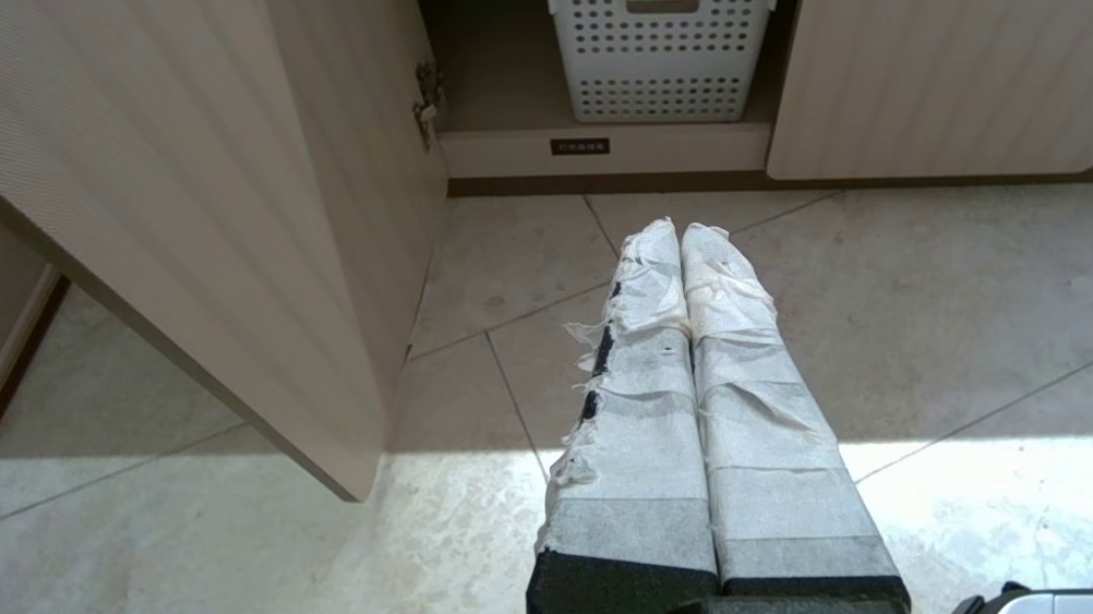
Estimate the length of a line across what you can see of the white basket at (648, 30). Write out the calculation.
True span ≈ 23.2 cm
Edge pixels: (559, 43), (769, 13)
Span in the image = √((769 − 559)² + (43 − 13)²) = 212 px
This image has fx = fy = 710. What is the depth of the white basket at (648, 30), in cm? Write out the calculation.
Distance from the camera = focal length × true span ÷ span in the image = 710 × 23.2 ÷ 212 = 77.7 cm
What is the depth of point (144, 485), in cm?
73.2
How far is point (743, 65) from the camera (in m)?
0.822
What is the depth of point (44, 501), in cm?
72.5
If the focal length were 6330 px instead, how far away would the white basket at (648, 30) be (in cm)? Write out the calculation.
Distance from the camera = focal length × true span ÷ span in the image = 6330 × 23.2 ÷ 212 = 692.7 cm
